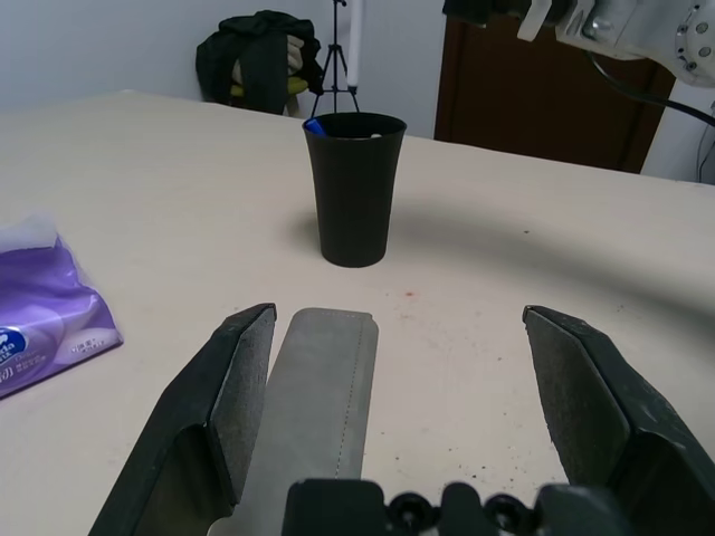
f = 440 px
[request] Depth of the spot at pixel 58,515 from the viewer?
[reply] It's roughly 7.9 inches from the lens.
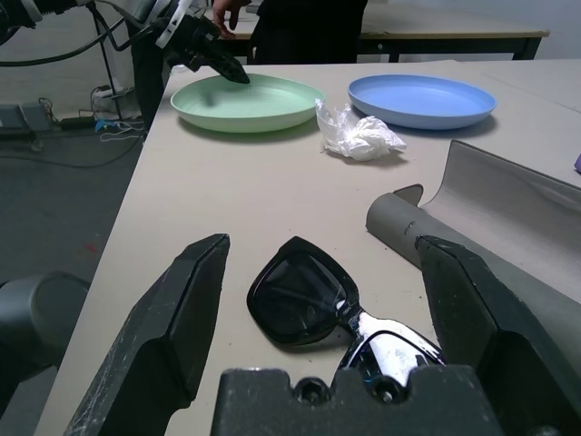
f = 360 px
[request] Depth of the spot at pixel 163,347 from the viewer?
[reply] It's roughly 3.0 inches from the lens.
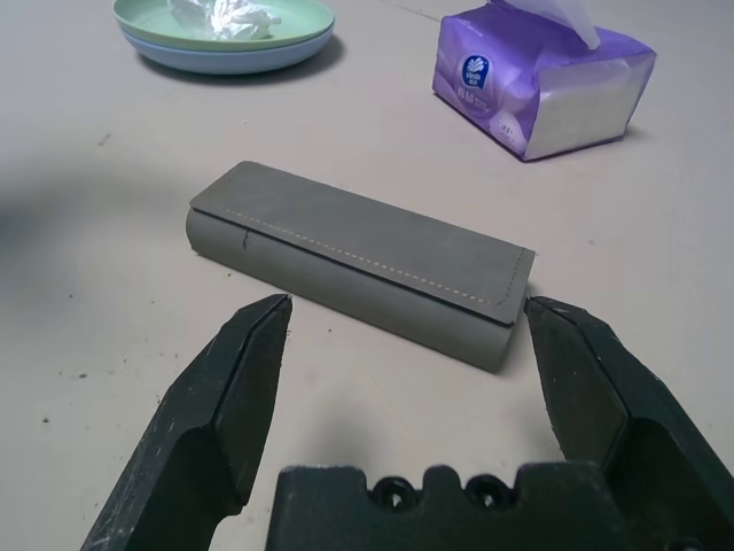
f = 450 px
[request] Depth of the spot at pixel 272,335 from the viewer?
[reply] It's roughly 4.2 inches from the lens.
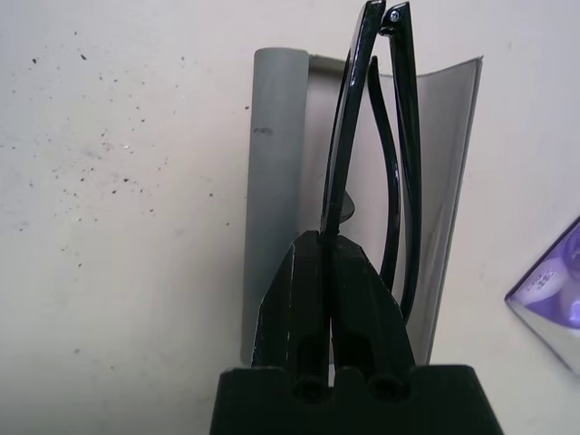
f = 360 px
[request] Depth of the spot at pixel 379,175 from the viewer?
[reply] It's roughly 7.3 inches from the lens.
